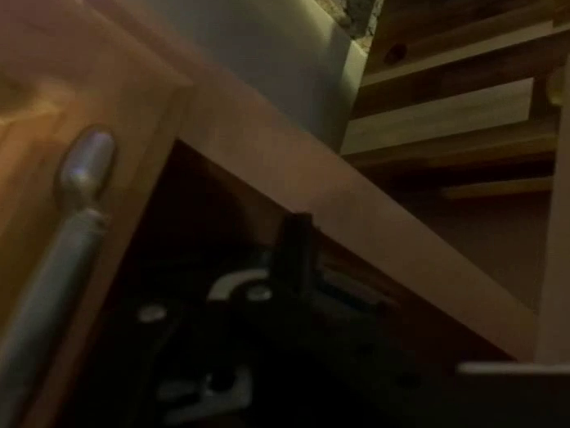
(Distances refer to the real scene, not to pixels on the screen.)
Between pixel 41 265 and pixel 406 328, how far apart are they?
26.6cm

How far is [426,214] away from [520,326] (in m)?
0.31

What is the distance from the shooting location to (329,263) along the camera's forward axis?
324 millimetres

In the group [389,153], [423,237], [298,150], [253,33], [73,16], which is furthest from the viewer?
[253,33]

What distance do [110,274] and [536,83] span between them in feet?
1.47

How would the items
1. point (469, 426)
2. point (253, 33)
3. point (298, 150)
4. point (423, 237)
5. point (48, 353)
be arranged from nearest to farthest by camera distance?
point (469, 426) → point (48, 353) → point (298, 150) → point (423, 237) → point (253, 33)

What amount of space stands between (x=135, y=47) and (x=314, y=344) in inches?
5.90

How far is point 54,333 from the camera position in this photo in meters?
0.16

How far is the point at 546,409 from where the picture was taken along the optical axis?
8.4cm

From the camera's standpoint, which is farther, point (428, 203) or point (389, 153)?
point (428, 203)

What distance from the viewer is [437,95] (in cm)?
60.1

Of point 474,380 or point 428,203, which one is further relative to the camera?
point 428,203

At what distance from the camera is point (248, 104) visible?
0.26 meters

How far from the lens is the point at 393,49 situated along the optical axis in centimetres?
68.7

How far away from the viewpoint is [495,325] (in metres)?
0.38

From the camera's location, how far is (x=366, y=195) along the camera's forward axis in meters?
0.31

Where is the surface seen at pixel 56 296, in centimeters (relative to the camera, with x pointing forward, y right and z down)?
(16.2, -5.7, 2.1)

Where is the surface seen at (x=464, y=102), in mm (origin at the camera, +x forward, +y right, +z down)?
(568, 176, -109)

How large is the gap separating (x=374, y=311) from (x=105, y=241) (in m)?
0.20

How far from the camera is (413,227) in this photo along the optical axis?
33.2 centimetres

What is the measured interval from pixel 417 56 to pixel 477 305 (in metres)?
0.37

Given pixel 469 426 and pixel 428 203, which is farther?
pixel 428 203

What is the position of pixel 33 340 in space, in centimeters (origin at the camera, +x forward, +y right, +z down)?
(15.8, -6.0, 3.1)
